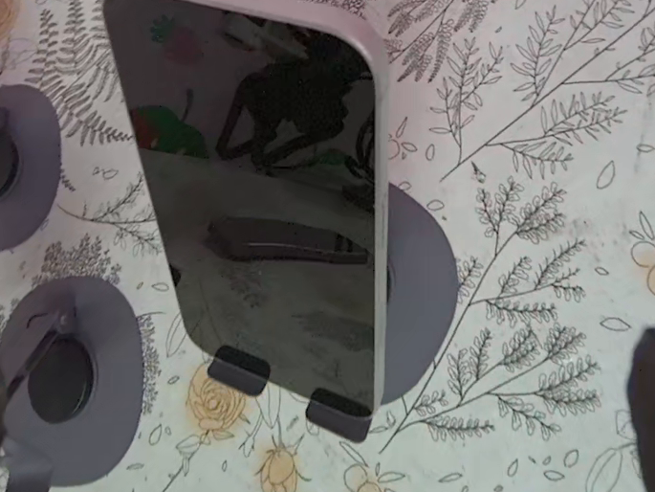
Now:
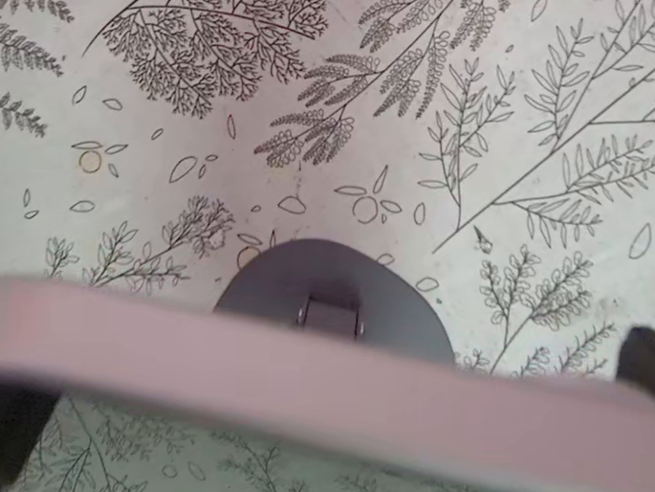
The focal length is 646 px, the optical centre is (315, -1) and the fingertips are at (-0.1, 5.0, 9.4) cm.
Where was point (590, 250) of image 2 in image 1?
[564, 181]
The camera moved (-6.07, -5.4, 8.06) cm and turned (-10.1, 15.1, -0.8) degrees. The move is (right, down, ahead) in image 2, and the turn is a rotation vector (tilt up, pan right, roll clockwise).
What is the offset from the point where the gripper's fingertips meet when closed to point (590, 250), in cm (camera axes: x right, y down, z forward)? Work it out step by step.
Match in image 1: (564, 181)
Lens distortion: small
Corrected for the turn = (564, 181) rotated by (10.1, -15.1, 0.8) degrees = (376, 57)
Parallax in x = 376 − 590 = -214 px
Pixels from centre = 376 − 315 = 61 px
Depth = (focal length × move right − pixels from centre × move ahead) ÷ parallax = (646 × (-6.07) − 61 × 8.06) ÷ (-214) = (-3921.22 − 491.66) ÷ (-214) = -4412.88 ÷ (-214) = 20.6 cm
Right of the camera ≈ 8.8 cm
Down from the camera ≈ 7.5 cm
Offset = (right, down, depth) − fingertips = (8.8, 7.5, 20.6) − (-0.1, 5.0, 9.4) = (8.9, 2.5, 11.2) cm
Between the fingers? no
